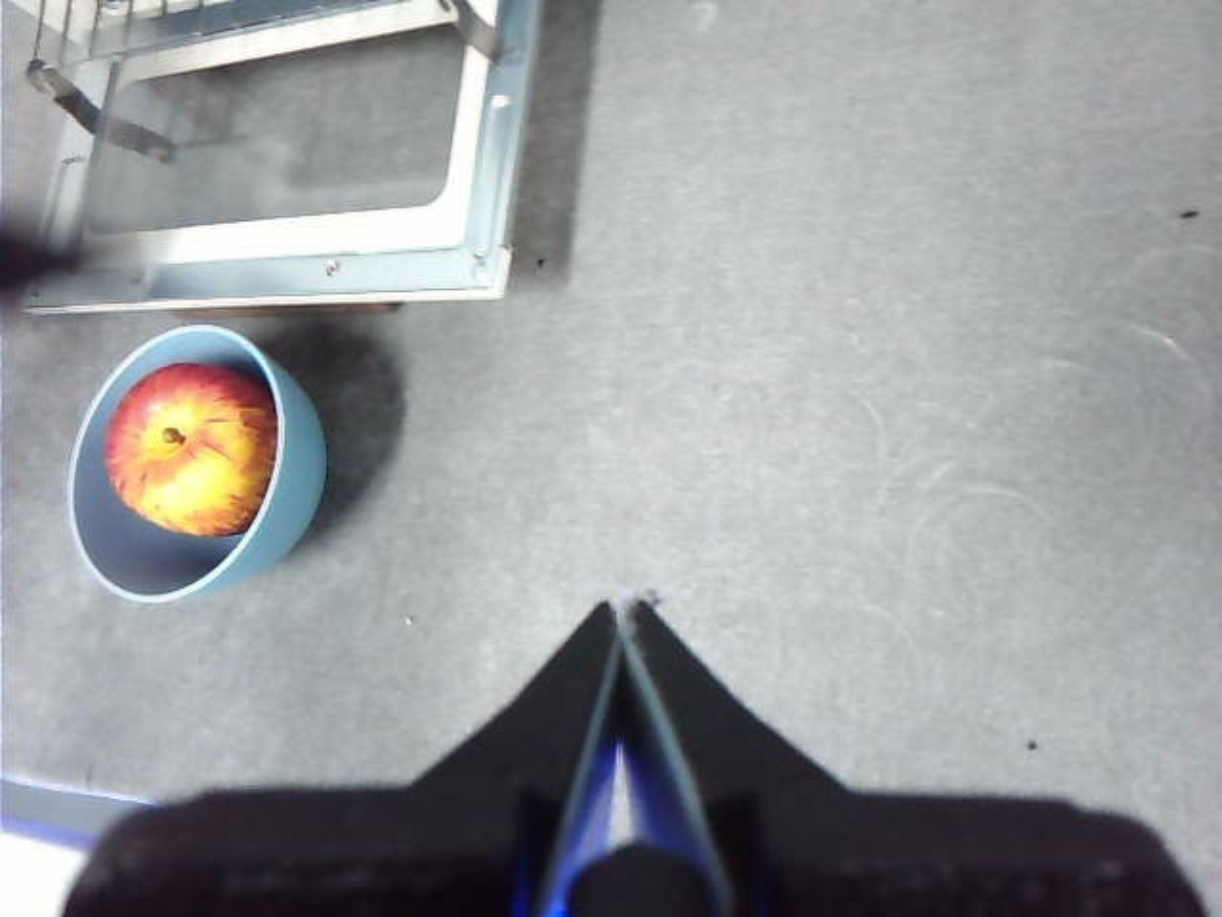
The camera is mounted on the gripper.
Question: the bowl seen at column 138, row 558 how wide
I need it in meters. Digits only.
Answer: 0.119

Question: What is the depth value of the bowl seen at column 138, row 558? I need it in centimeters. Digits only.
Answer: 38.4

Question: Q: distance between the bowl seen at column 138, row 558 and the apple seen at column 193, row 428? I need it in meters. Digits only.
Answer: 0.070

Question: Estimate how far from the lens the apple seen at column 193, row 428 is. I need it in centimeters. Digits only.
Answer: 36.3

